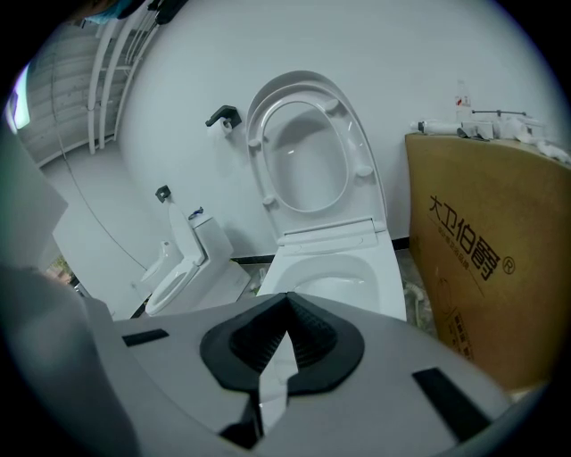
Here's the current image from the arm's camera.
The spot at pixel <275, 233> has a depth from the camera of 50.8 cm.
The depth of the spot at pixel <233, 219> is 104.5 cm.
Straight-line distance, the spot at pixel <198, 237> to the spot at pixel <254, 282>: 57.1 cm.
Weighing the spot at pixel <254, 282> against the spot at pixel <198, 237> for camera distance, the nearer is the spot at pixel <198, 237>.
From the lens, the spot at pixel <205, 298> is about 76.1 cm away.
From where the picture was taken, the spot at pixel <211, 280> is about 81.8 cm away.
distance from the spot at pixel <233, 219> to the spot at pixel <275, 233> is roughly 67.1 cm
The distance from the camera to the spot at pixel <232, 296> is 94.0 cm.
